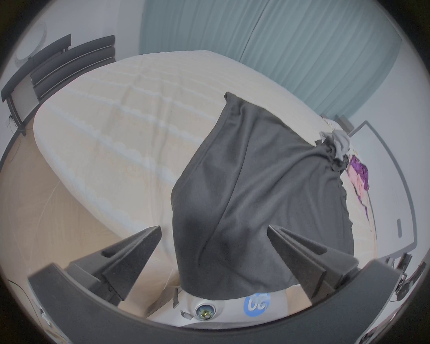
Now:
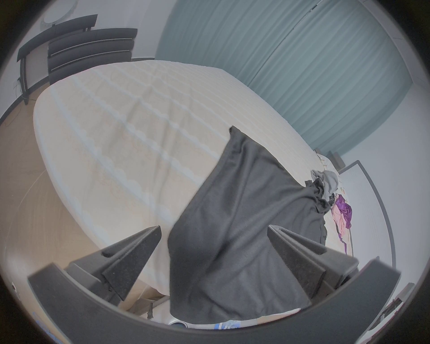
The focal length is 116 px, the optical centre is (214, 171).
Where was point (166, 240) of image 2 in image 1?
[169, 198]
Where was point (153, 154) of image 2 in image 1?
[149, 124]
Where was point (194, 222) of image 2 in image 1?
[198, 177]
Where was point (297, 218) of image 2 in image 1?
[313, 176]
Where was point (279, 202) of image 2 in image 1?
[289, 158]
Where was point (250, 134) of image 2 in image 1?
[248, 99]
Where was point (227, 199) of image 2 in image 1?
[231, 153]
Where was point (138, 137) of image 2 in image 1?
[134, 114]
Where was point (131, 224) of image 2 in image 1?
[132, 187]
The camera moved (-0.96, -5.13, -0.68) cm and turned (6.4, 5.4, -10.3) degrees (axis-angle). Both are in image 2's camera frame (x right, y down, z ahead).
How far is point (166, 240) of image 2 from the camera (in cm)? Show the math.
Match in image 1: (169, 198)
Lens distortion: too large to triangulate
Depth ≈ 12.7 cm
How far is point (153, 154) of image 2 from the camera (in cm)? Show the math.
Match in image 1: (149, 124)
Lens distortion: too large to triangulate
Depth ≈ 17.6 cm
